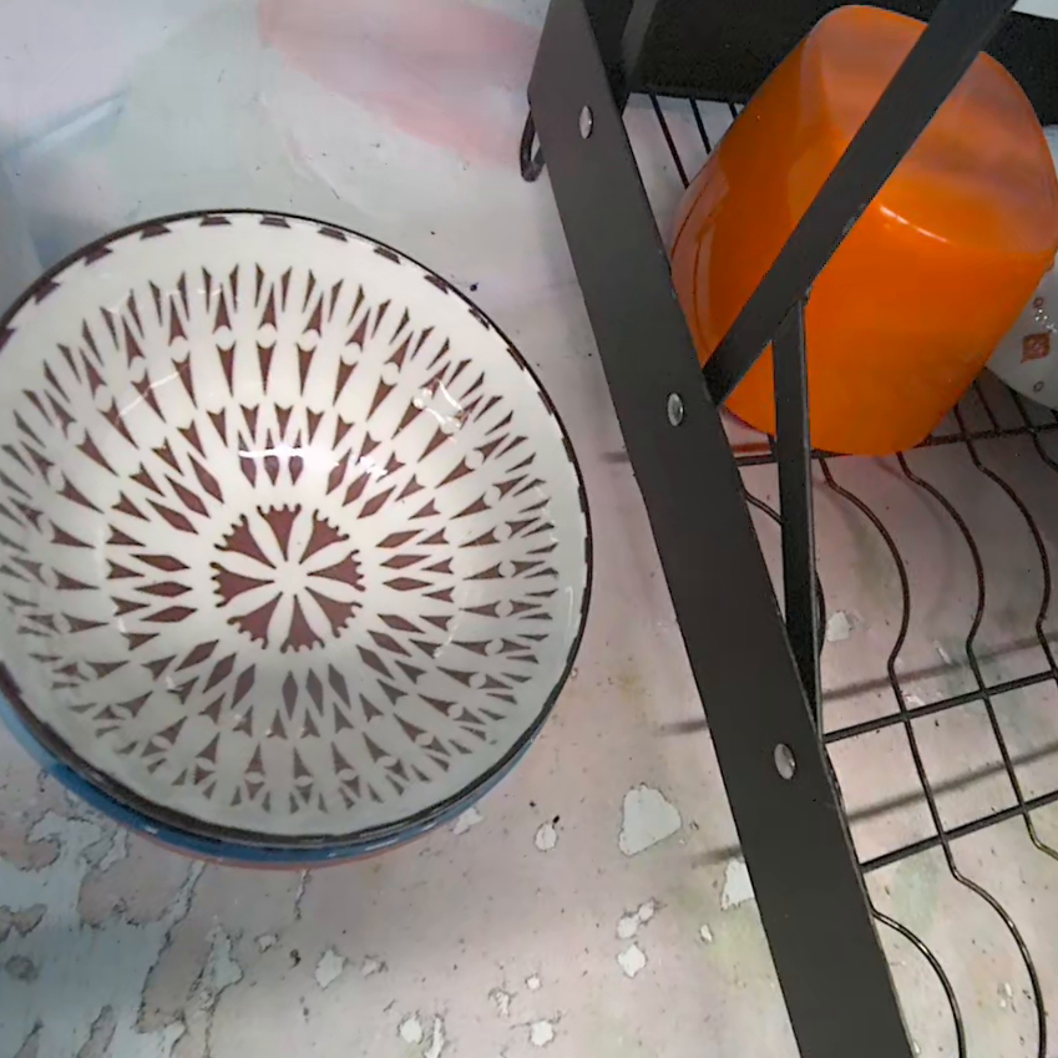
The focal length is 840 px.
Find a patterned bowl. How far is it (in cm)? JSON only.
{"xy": [269, 505], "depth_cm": 19.8}
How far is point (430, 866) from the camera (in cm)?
23.0
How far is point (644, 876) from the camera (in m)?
0.250
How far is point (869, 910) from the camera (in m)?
0.189
